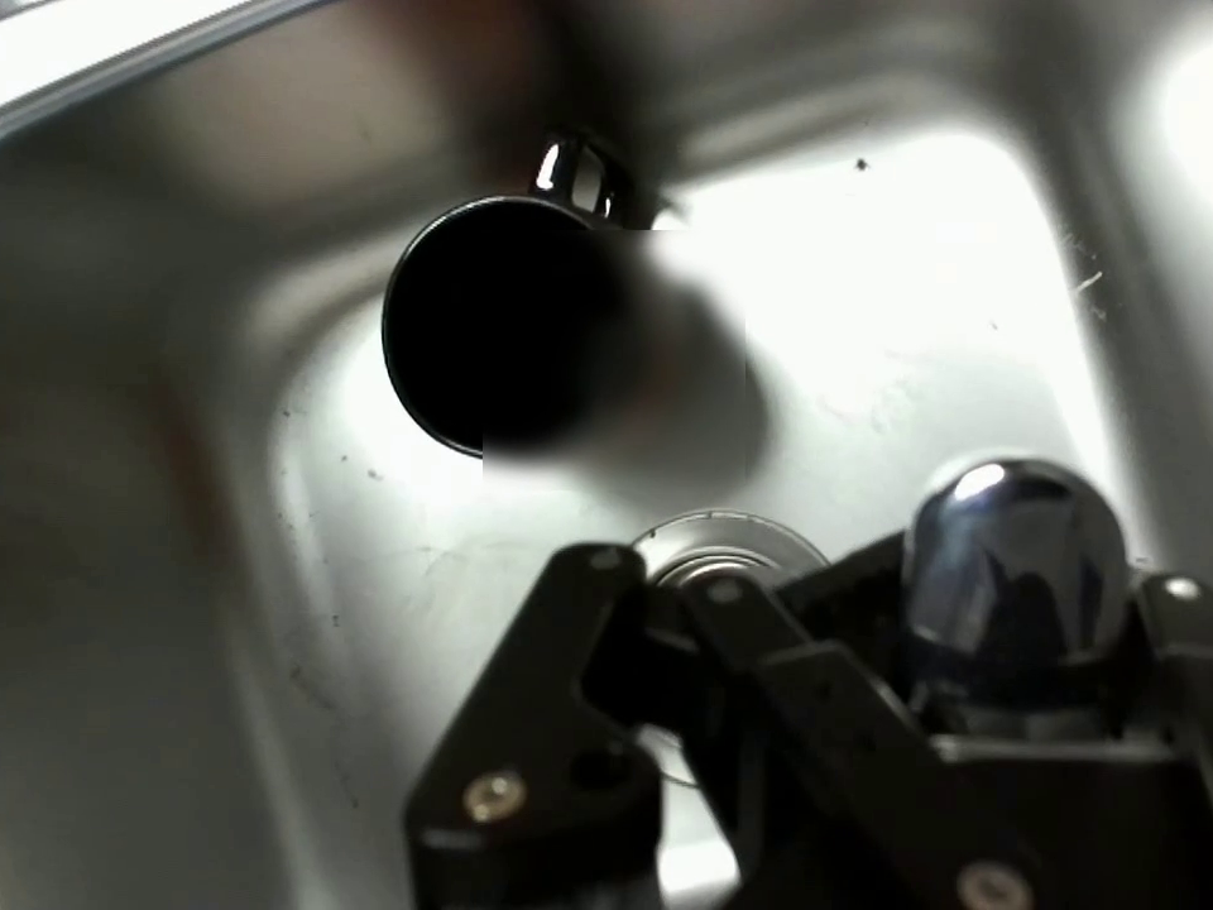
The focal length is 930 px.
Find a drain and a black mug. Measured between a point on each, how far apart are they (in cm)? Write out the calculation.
Drain: pixel (715, 545), depth ≈ 40.2 cm
Black mug: pixel (494, 321), depth ≈ 30.8 cm
Gap in the image plane ≈ 10.9 cm
Depth gap = 40.2 − 30.8 = 9.4 cm
Straight-line distance = √(gap in the image plane² + depth gap²) = √(10.9² + 9.4²) = 14.4 cm
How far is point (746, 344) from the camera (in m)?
0.398
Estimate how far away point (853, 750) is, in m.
0.088
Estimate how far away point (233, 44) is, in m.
0.273
